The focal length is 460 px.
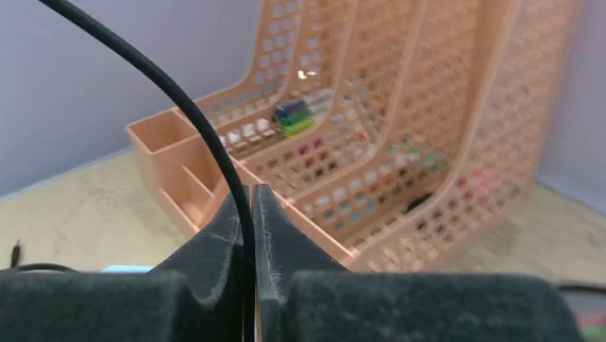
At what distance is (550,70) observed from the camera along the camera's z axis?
0.43m

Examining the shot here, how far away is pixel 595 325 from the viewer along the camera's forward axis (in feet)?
1.26

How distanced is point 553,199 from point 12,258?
0.59 meters

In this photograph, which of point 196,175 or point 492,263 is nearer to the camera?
point 492,263

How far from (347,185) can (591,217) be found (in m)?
0.26

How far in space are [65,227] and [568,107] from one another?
1.885 ft

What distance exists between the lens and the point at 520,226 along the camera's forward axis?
49.6 centimetres

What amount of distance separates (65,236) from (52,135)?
7.99 inches

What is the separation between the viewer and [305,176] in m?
0.53

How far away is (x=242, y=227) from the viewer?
105 millimetres

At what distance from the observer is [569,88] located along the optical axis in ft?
1.63

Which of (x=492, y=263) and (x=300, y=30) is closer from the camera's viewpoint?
(x=492, y=263)

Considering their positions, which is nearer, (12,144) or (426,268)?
(426,268)

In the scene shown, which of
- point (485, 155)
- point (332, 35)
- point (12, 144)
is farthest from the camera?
point (12, 144)

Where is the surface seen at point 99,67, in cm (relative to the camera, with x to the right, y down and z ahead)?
(-29.8, -15.2, 64.1)

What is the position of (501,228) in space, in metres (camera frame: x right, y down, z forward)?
(0.200, 0.058, 0.495)

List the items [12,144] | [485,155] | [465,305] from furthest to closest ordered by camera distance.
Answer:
[12,144] > [485,155] > [465,305]

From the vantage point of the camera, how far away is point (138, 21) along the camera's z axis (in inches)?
25.49

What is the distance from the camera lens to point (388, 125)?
450 mm

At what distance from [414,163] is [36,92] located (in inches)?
19.96

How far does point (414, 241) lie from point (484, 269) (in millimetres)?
94

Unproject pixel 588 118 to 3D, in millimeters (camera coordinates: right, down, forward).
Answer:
(289, -55, 496)

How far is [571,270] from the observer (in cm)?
44.8
